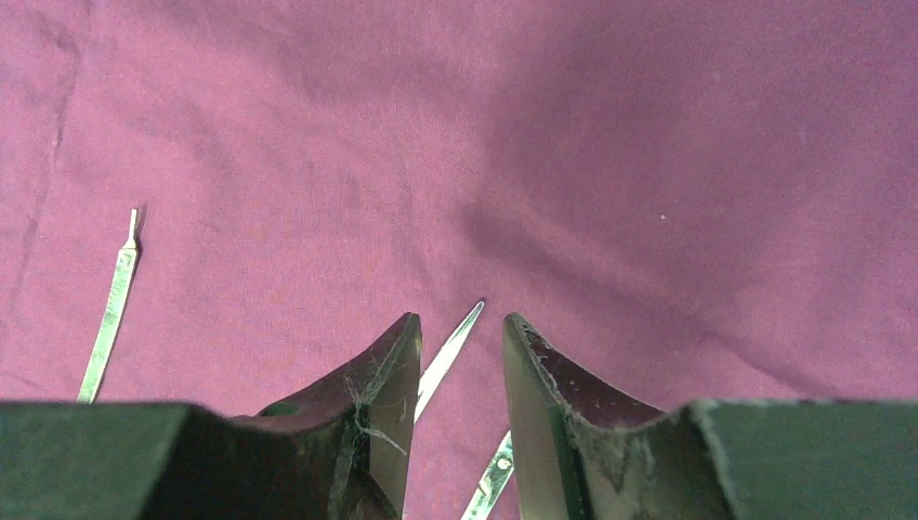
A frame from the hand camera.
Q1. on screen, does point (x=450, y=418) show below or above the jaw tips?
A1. Point (x=450, y=418) appears below the jaw tips in the picture.

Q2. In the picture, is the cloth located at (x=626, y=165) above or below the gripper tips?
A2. In the picture, the cloth located at (x=626, y=165) is above the gripper tips.

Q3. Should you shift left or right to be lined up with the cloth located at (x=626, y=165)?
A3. Right, I think.

